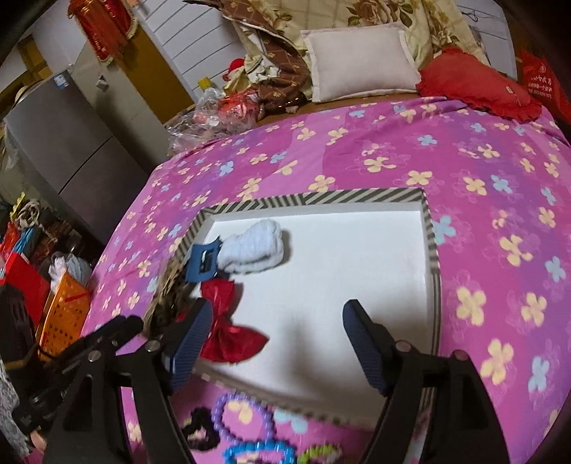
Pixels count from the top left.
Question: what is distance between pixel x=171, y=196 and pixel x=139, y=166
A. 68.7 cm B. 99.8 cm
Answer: B

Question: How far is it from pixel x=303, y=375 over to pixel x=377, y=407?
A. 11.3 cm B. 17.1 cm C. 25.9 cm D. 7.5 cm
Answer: D

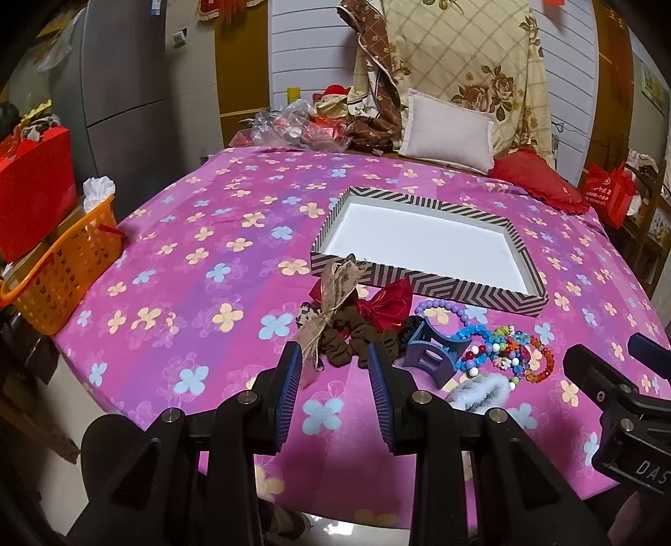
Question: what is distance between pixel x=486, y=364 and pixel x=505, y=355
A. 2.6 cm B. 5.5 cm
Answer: A

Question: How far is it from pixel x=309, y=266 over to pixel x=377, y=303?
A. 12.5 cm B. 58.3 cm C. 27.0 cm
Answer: A

